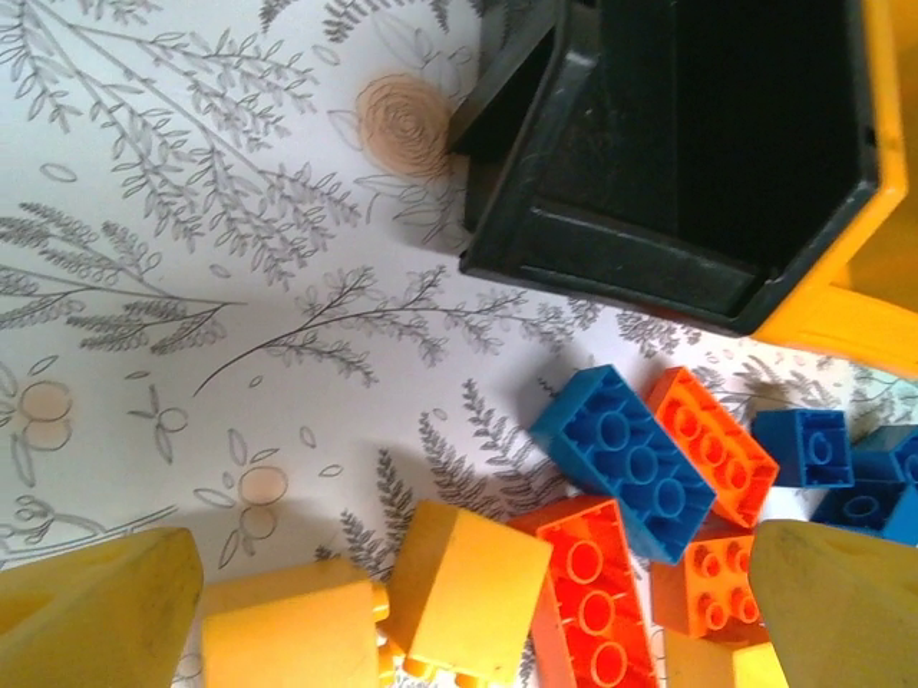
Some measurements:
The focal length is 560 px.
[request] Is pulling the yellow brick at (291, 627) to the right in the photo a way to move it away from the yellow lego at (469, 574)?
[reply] no
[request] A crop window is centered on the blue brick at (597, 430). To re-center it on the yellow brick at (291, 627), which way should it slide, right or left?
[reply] left
